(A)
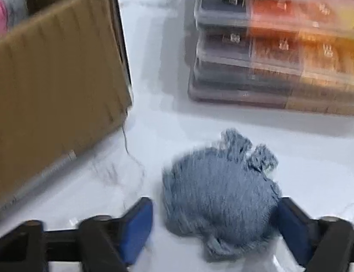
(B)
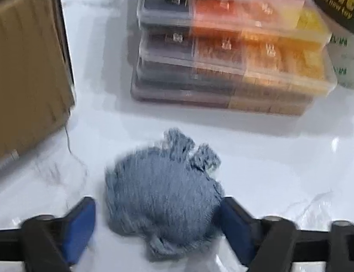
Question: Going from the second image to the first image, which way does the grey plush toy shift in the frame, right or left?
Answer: Right

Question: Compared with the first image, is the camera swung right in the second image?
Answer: Yes

